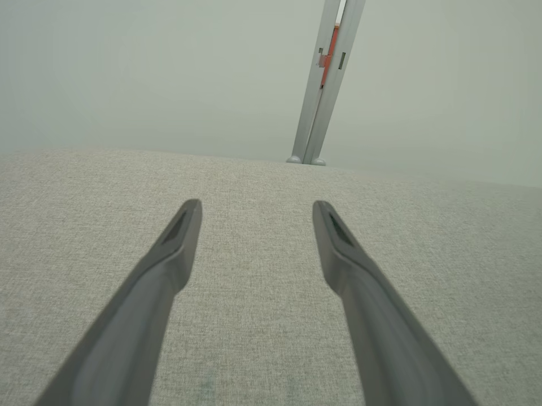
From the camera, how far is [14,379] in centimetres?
13.9

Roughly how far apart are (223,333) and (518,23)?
33.06 inches

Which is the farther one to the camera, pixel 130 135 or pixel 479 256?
pixel 130 135

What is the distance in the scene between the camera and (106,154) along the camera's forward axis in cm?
35.5

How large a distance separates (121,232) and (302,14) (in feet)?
1.78

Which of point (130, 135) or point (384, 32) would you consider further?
point (130, 135)

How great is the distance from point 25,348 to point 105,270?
0.07 m

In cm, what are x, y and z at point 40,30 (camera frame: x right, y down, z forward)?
(-46.6, -35.1, 48.8)

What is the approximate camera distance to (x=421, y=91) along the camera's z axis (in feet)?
2.15

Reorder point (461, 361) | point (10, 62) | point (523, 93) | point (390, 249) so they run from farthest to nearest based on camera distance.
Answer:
point (523, 93), point (10, 62), point (390, 249), point (461, 361)

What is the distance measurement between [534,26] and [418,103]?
0.28 metres

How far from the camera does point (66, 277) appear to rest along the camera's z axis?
192 mm

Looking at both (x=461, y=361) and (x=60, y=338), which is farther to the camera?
(x=461, y=361)

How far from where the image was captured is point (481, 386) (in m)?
0.19

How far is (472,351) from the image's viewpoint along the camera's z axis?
204 millimetres

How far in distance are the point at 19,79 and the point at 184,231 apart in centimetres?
75.0

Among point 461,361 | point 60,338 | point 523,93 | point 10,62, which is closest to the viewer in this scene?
point 60,338

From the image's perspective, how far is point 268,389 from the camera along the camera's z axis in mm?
162

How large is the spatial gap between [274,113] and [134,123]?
0.34 meters

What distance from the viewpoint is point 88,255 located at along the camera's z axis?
21.0 centimetres

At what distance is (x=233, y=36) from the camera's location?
1.788 feet

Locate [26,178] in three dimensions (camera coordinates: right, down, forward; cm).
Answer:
(-27.6, -2.7, 28.1)

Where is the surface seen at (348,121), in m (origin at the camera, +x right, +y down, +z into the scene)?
(0.190, -0.201, 0.683)
